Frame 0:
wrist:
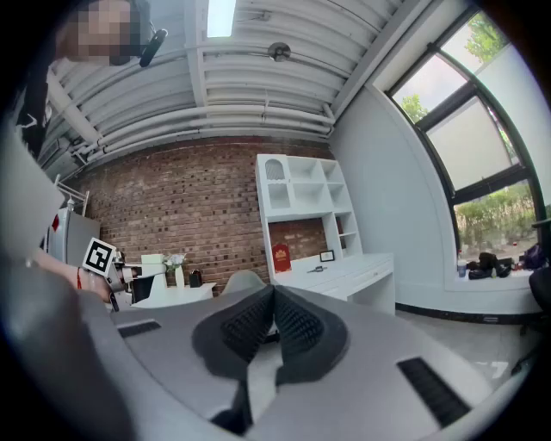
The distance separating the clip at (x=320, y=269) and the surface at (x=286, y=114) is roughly 1.75m.
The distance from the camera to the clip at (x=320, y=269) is 0.95m.
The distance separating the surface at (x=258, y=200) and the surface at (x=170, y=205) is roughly 1.00m.
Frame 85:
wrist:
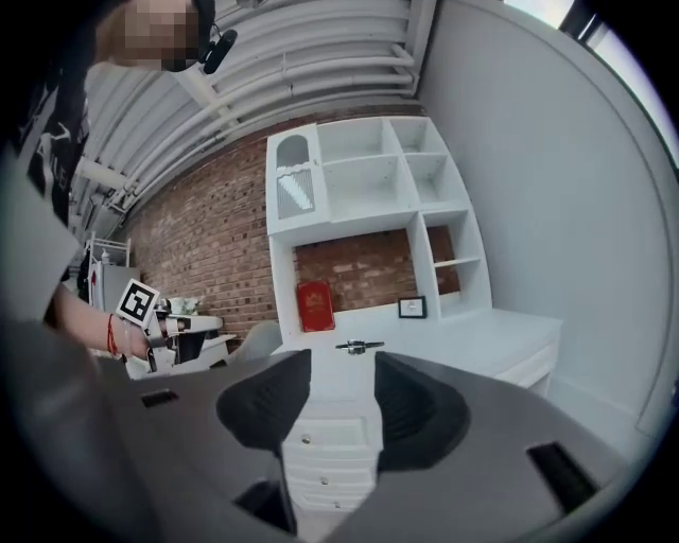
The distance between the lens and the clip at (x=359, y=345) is 0.50m.
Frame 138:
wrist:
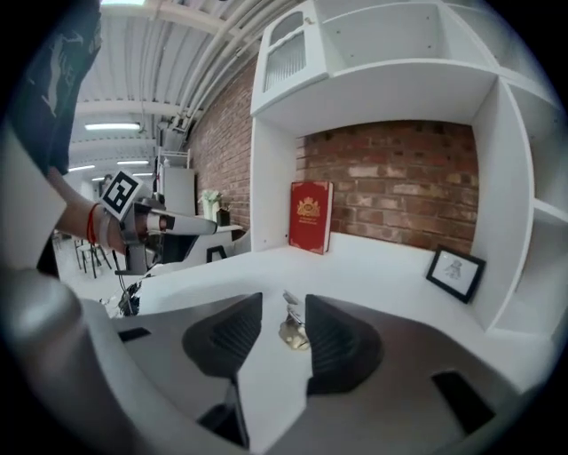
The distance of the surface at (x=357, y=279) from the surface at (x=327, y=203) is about 0.26m.
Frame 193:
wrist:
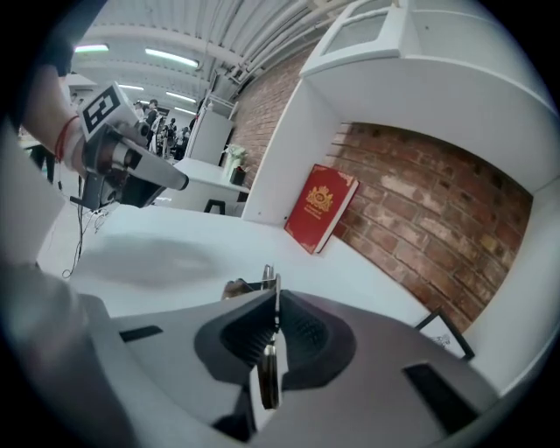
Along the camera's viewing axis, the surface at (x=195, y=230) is 0.28m out.
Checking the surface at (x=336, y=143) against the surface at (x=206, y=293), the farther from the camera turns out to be the surface at (x=336, y=143).
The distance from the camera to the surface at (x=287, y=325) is 0.09m.
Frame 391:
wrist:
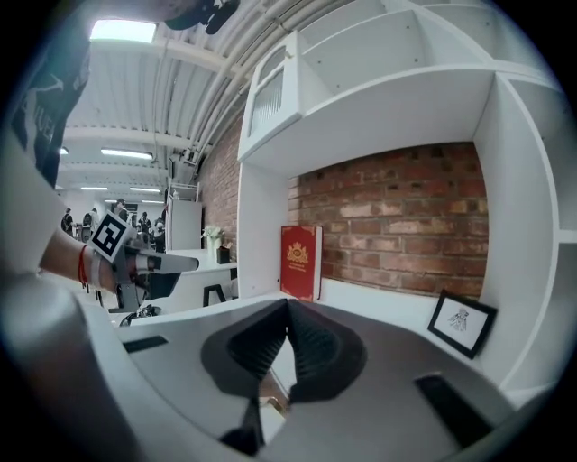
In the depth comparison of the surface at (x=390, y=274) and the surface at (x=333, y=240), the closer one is the surface at (x=390, y=274).
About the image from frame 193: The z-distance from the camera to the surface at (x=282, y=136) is 0.36m.
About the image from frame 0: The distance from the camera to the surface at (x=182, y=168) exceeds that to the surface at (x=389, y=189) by 0.19m.
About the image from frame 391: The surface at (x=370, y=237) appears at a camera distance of 0.43m.
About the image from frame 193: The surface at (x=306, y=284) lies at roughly 0.28m from the camera.
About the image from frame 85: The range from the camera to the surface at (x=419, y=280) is 0.79m.
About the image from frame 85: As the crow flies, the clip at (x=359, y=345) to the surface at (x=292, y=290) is 0.51m.
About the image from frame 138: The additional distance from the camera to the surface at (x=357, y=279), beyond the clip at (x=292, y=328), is 0.16m.
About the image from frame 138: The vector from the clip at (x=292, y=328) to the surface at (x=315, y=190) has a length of 0.43m.
